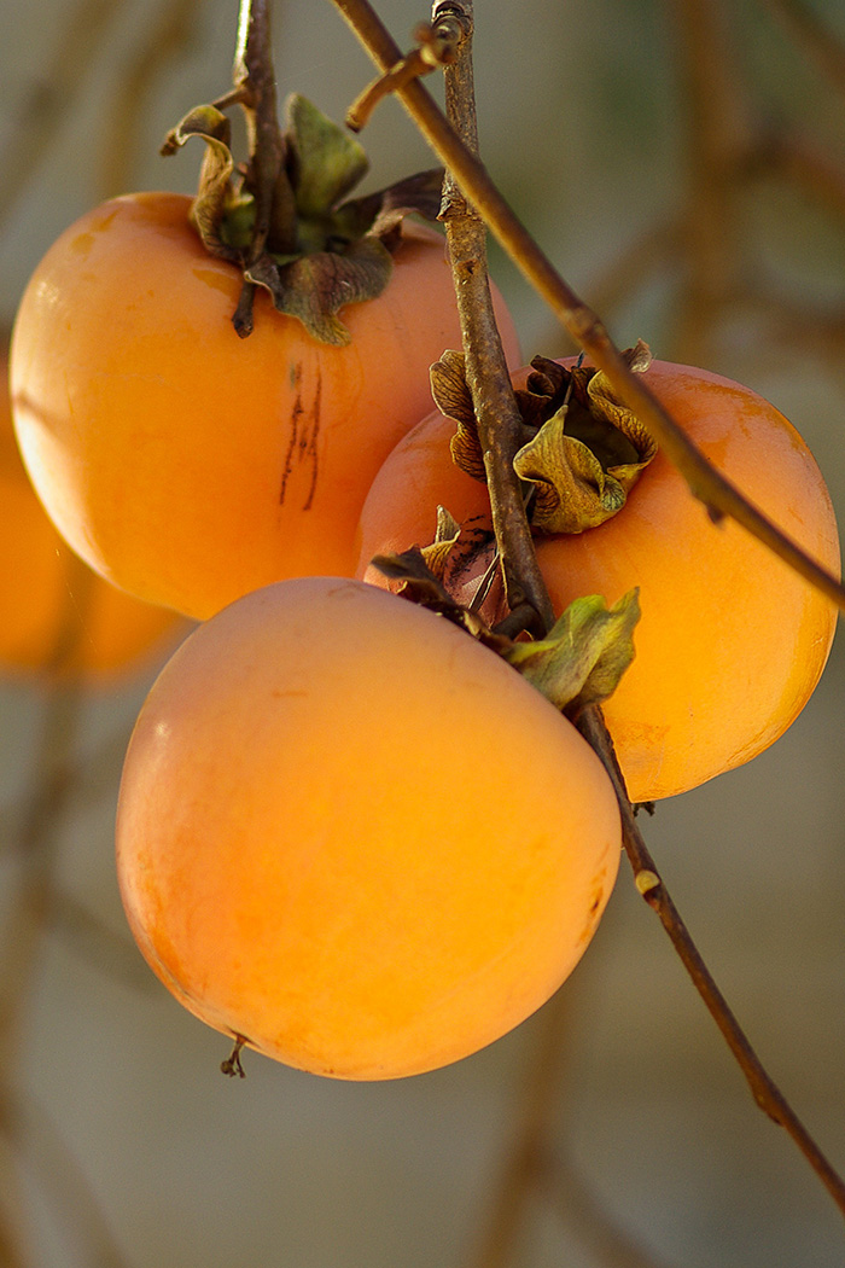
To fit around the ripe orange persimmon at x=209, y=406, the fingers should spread 7.3 cm.
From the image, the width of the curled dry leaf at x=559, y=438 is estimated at 2.9 cm.
